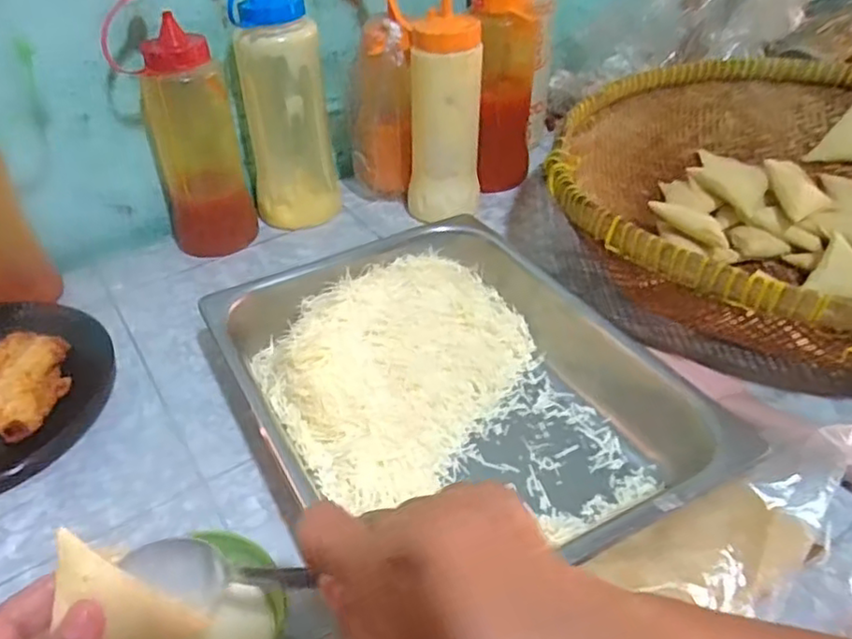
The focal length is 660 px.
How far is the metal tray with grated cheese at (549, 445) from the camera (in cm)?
47.2
